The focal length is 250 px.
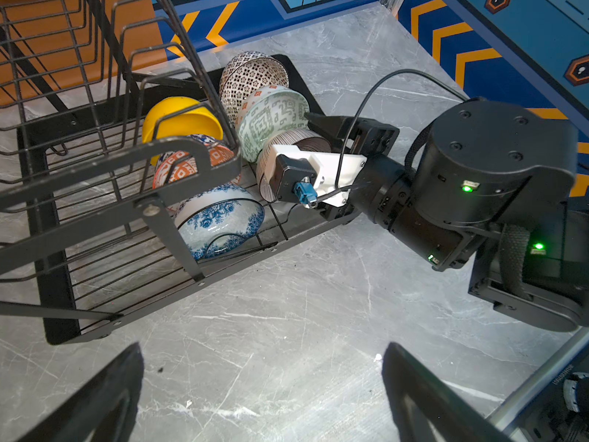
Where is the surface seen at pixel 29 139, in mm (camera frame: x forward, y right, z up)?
(295, -366, 105)

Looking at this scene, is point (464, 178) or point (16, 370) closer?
point (464, 178)

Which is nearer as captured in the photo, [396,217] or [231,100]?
[396,217]

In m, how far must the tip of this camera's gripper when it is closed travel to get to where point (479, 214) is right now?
0.173

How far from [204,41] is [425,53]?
49.5cm

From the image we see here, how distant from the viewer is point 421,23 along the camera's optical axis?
65.5cm

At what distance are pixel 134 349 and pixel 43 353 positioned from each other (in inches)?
12.97

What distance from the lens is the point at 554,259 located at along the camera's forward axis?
186 millimetres

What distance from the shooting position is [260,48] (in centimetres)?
50.8

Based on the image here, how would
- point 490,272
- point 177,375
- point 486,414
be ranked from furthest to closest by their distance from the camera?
point 486,414
point 177,375
point 490,272

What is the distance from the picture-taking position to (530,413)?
36.7cm

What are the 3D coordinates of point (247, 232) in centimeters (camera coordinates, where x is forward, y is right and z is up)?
(34.3, -6.8, -1.5)

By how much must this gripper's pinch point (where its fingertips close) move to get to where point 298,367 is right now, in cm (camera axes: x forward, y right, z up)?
(23.4, 1.6, -12.9)

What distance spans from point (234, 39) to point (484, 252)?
1.884 feet

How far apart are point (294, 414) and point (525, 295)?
0.866ft

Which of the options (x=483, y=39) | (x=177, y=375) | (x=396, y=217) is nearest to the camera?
(x=396, y=217)

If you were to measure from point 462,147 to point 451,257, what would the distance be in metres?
0.099

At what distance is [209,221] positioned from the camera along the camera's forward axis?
0.326 metres

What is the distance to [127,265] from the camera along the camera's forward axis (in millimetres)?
316

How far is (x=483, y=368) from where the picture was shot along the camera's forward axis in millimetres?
380

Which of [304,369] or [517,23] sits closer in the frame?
[304,369]

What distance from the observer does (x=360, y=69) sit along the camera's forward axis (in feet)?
1.779

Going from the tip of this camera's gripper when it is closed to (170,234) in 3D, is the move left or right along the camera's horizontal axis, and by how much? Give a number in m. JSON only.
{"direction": "left", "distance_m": 0.071}

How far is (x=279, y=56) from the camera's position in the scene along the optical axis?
0.415m

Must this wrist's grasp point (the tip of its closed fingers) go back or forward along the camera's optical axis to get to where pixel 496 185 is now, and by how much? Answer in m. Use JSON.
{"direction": "forward", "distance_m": 0.065}

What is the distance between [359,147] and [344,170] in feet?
0.078

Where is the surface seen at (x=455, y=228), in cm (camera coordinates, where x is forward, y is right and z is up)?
(20.4, 12.0, -0.5)
